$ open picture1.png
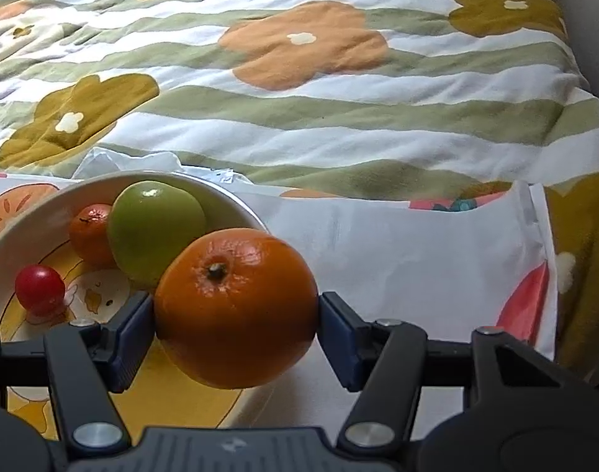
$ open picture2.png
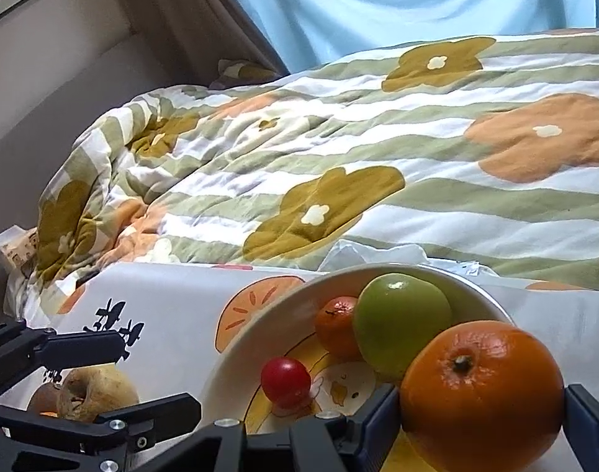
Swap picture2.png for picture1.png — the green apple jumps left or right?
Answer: left
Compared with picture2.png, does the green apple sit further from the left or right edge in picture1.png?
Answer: right
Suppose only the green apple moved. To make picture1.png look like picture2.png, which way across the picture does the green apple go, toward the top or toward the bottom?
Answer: toward the bottom
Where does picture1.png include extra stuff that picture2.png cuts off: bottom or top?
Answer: bottom
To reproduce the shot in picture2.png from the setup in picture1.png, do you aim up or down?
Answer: up
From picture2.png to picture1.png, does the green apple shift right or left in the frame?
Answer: left
